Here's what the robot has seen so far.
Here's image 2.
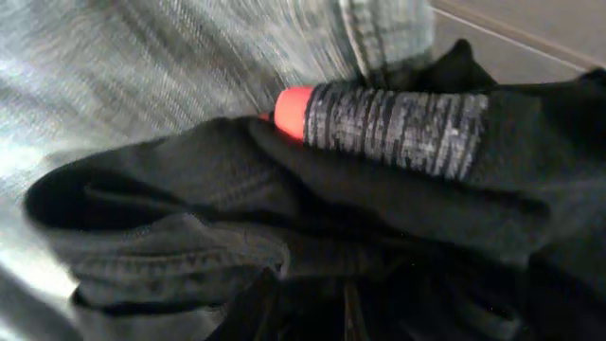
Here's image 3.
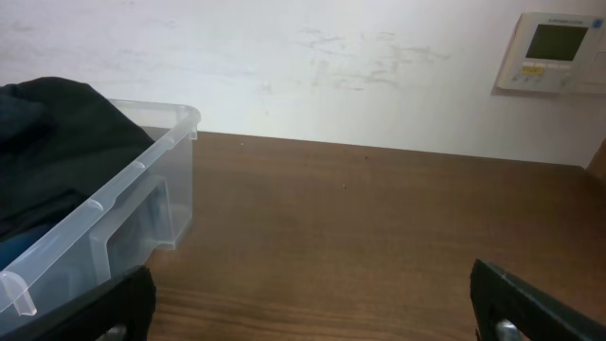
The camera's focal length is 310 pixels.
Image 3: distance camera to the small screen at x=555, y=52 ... 52 cm
